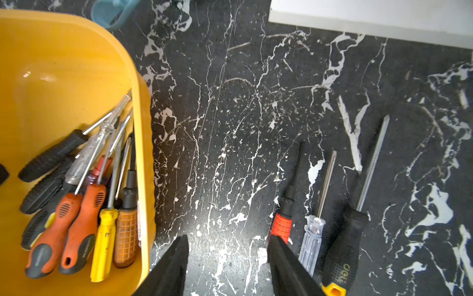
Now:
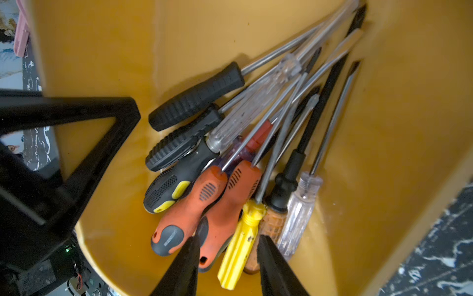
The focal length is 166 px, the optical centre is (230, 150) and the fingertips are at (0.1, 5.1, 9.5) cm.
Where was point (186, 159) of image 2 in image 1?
[54, 196]
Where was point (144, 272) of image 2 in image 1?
out of view
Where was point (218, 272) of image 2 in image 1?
[90, 272]
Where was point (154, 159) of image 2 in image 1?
[26, 203]
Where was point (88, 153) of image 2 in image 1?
out of view
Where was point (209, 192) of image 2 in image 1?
[65, 210]
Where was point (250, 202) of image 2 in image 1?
[104, 210]
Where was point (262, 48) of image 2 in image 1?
[92, 120]
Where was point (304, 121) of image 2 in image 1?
[128, 152]
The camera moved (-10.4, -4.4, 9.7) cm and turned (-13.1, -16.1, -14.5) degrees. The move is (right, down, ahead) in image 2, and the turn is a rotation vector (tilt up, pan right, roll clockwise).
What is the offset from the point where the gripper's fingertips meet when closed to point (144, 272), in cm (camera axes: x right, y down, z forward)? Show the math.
Same point in image 1: out of view, so can't triangulate
Depth ≈ 12.6 cm
Right of the camera ≈ -6.5 cm
Down from the camera ≈ 8.7 cm
Offset = (right, down, depth) − fingertips = (-6.5, 8.7, 12.6) − (0.1, 5.1, 9.5) = (-6.6, 3.6, 3.1) cm
Between the fingers? no
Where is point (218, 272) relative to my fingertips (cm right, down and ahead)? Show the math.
Same point in image 1: (90, 272)
Lens distortion: small
Without the rotation = (90, 272) rotated by (13.1, 16.1, 14.5) degrees = (150, 184)
Parallax in y = 184 − 272 = -88 px
Pixels from centre = 184 − 150 = 34 px
Depth = (focal length × move down − pixels from centre × move ahead) ÷ parallax = (166 × (-4.4) − 34 × 9.7) ÷ (-88) = (-730.4 − 329.8) ÷ (-88) = -1060.2 ÷ (-88) = 12.0 cm
Right of the camera ≈ -0.8 cm
Down from the camera ≈ 8.2 cm
Offset = (right, down, depth) − fingertips = (-0.8, 8.2, 12.0) − (0.1, 5.1, 9.5) = (-0.9, 3.1, 2.5) cm
Between the fingers? no
